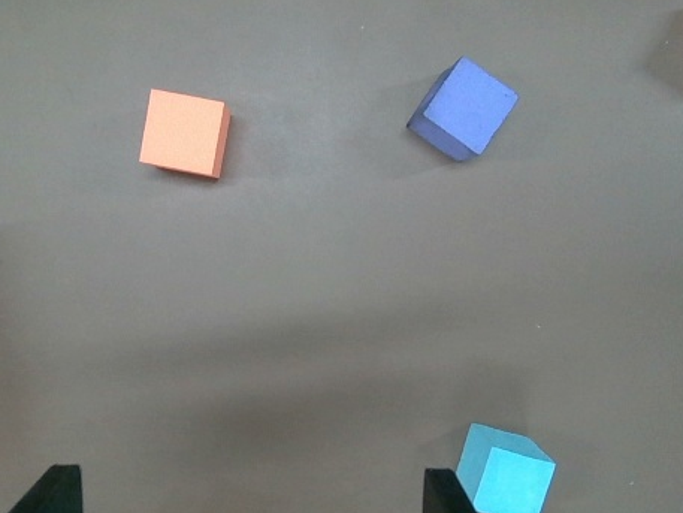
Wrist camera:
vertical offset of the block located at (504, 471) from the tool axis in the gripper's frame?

15.0 centimeters down

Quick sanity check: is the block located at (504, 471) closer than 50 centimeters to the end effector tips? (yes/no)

yes

